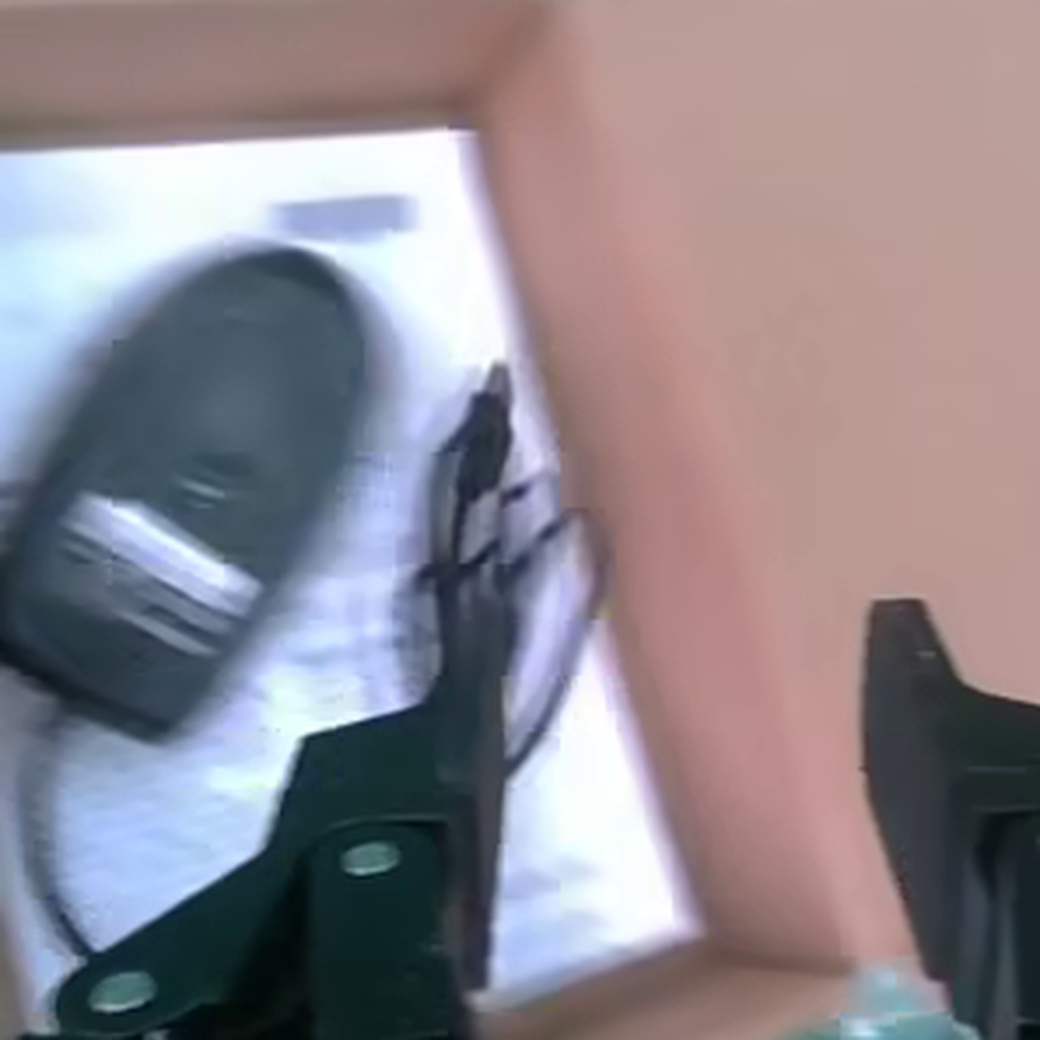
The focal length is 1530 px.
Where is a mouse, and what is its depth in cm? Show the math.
Location: (173, 481)
Edges: (56, 694), (324, 267)
Span in the image = sqrt((324 - 56)**2 + (694 - 267)**2) = 504 px
Actual span ~ 11.5 cm
Distance = focal length * actual span / span in the image = 1530 * 11.5 / 504 = 34.9 cm
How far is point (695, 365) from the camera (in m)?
0.359
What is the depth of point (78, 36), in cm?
33.8
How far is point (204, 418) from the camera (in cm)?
33.2
